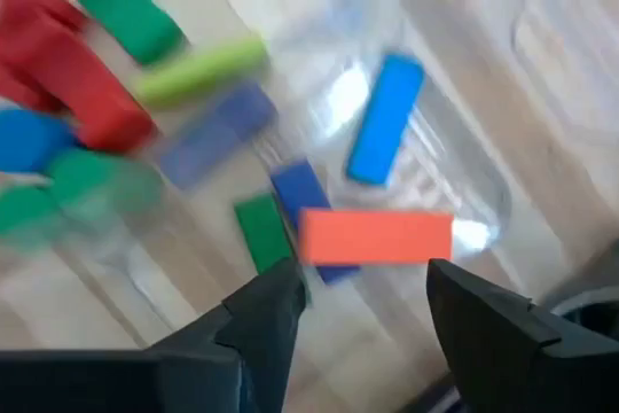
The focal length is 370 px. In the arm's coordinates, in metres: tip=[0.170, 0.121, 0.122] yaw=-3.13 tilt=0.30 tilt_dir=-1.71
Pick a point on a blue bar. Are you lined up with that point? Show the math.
Blue bar: at (385, 115)
Going straight down, the gripper lands at: (338, 225)
Error right in the image ≈ 0.028 m
Error up in the image ≈ 0.068 m
Image right, in the arm's axes = (cos(yaw), sin(yaw)) = (cos(-3.13), sin(-3.13)) = (-1.000, -0.012)
Image up, in the arm's axes = (-sin(yaw), cos(yaw)) = (0.012, -1.000)
Move = error right · image right + error up · image up = 0.028 · (-1.000, -0.012) + 0.068 · (0.012, -1.000) = (-0.027, -0.068) m
New position = tip + move = (0.170, 0.121) + (-0.027, -0.068) = (0.143, 0.053) m
Distance to move = √((-0.027)² + (-0.068)²) = 0.073 m
Lined up (within 0.02 m)? 0.073 ≥ 0.02, so no
